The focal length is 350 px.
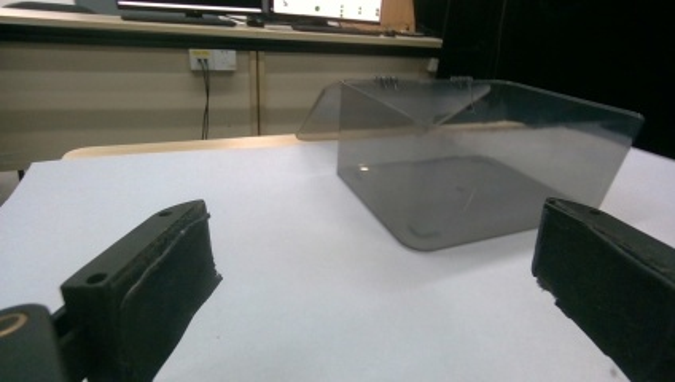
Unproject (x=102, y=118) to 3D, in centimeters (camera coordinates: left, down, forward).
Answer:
(86.7, -26.8, 126.2)

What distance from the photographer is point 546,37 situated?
130.9cm

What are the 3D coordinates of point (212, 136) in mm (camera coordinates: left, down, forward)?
(534, -235, 1466)

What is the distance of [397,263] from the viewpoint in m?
0.251

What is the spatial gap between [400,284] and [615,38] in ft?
4.461

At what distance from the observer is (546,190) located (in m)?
0.288

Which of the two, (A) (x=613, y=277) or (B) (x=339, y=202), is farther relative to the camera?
(B) (x=339, y=202)

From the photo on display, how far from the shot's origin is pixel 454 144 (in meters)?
0.223

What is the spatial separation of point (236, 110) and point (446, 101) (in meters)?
1.218

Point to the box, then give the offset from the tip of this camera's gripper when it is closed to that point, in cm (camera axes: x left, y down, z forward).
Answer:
(478, 159), offset (-8.6, -2.9, 12.2)

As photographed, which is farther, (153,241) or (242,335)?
(242,335)

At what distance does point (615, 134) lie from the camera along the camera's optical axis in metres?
0.287

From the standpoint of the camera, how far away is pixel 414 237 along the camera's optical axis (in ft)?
0.855

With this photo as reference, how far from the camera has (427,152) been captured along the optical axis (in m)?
0.231

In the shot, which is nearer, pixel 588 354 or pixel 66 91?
pixel 588 354

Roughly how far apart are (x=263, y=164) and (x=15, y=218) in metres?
0.211

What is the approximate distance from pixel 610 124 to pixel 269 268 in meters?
0.290

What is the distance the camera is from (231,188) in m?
0.331
